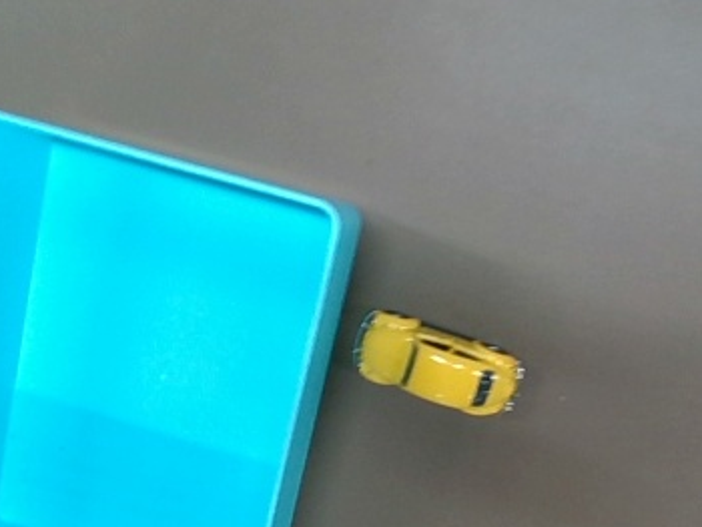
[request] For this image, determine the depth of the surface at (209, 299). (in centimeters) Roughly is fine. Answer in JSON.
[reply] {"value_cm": 56}
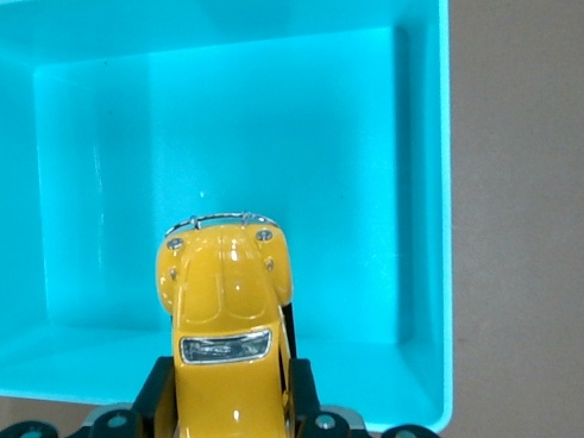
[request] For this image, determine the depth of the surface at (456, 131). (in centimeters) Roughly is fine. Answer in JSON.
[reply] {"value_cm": 31}
